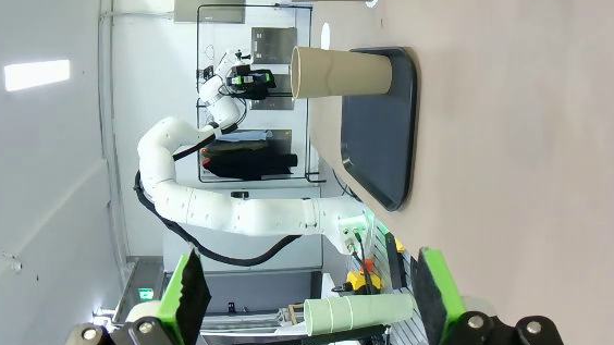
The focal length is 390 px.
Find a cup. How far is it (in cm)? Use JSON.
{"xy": [320, 73], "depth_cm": 59.6}
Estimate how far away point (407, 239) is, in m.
0.591
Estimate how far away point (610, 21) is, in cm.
21.8
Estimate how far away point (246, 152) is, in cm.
421.8
